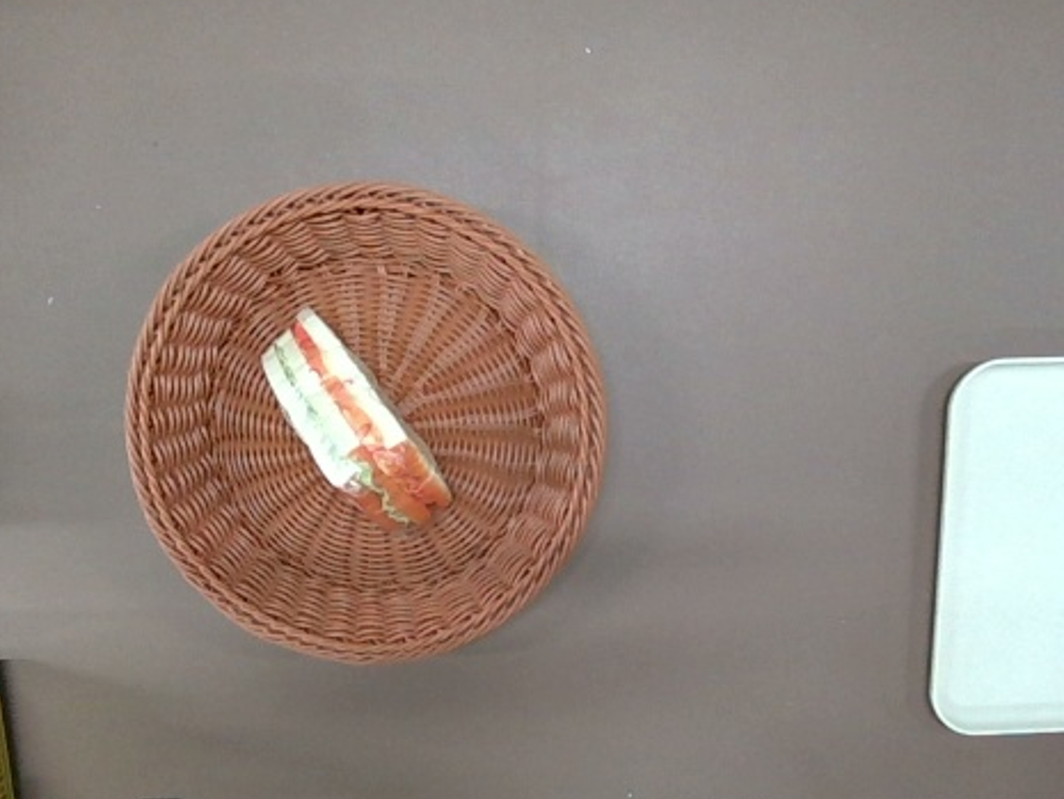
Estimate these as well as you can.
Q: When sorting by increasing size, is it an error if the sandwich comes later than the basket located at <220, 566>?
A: yes
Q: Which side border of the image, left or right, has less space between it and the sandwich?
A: left
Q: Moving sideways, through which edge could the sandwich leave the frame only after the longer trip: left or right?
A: right
